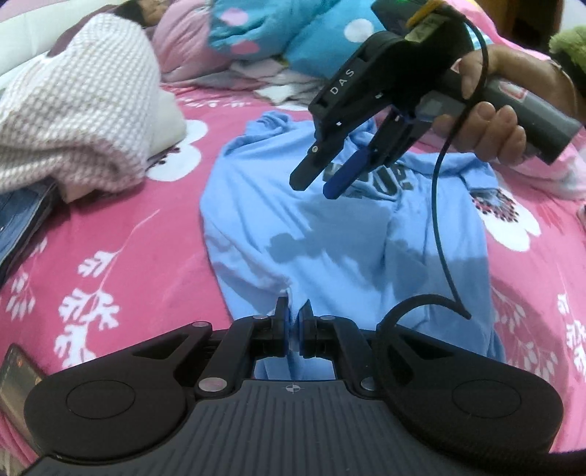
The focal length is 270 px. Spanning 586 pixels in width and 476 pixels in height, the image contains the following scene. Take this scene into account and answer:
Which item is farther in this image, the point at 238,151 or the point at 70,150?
the point at 238,151

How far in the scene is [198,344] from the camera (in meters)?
0.079

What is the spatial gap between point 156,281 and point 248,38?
17.80 inches

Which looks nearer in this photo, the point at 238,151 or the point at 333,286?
the point at 333,286

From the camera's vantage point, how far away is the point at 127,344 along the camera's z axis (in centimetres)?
16.9

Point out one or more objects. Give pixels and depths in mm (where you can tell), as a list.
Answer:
- folded checked garment (73, 102)
- blue flowered quilt (278, 29): 388 mm
- phone (18, 381)
- light blue T-shirt (329, 234): 257 mm
- pink flowered bedspread (128, 249): 225 mm

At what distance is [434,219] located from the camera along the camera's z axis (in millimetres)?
283

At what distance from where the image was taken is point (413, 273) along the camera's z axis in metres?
0.225

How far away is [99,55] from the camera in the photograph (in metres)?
0.194

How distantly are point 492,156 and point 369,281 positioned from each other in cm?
14.1

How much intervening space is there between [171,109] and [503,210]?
0.514 metres

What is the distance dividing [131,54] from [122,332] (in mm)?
331

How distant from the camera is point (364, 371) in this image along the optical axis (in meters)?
0.066

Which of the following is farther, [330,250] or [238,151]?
[238,151]

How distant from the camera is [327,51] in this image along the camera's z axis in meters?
0.382

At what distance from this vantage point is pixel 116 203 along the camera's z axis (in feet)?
0.872

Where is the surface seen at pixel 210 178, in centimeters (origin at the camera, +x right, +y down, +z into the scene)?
(-9.6, -7.7, 30.0)

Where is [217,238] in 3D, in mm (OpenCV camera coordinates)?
(-68, -7, 237)
